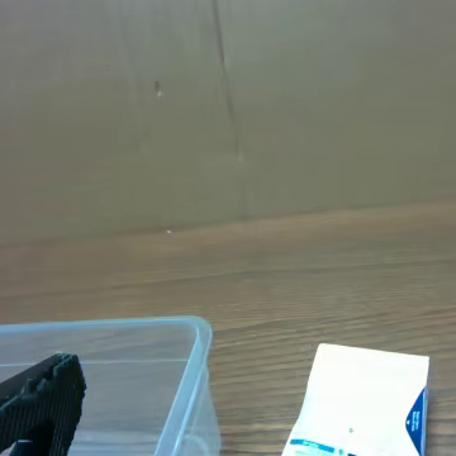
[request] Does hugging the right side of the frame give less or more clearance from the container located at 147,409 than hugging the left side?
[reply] more
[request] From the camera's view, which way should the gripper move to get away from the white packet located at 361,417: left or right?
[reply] left
